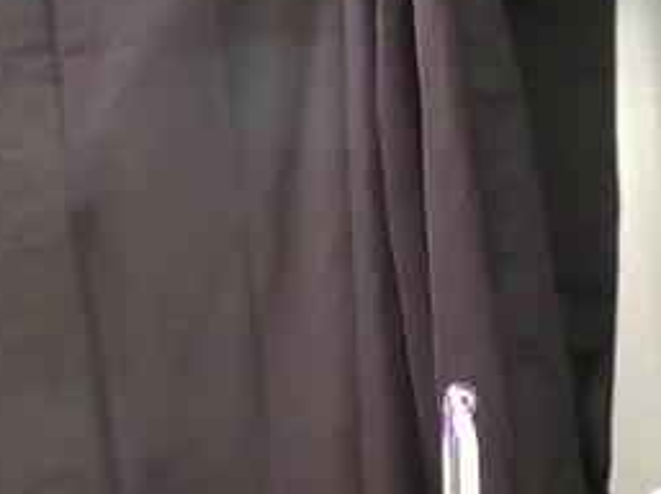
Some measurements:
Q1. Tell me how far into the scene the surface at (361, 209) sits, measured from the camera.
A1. About 108 cm.

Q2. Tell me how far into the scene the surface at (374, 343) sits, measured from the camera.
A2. About 103 cm.

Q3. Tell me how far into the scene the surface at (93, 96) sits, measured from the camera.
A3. About 123 cm.

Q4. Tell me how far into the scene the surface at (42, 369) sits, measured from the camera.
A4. About 119 cm.

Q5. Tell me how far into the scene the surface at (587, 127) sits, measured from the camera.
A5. About 121 cm.

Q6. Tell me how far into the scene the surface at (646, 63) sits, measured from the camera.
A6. About 128 cm.

